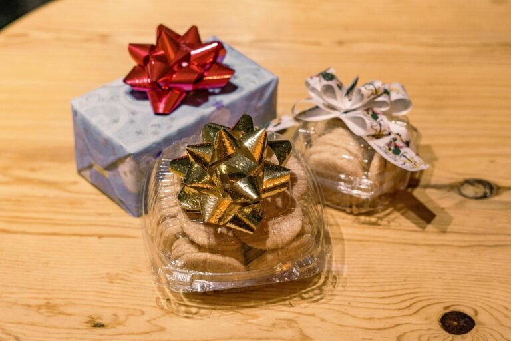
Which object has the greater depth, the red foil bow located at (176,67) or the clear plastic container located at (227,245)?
The red foil bow.

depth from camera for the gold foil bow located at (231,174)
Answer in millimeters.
I'd estimate 652 millimeters.

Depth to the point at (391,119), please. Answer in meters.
Close to 0.761 meters.

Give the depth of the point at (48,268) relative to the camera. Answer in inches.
About 27.8 inches from the camera.

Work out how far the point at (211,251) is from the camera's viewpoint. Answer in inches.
Estimated at 26.1 inches.

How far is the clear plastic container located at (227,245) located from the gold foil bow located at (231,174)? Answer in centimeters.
Roughly 5.2 centimeters in a straight line.

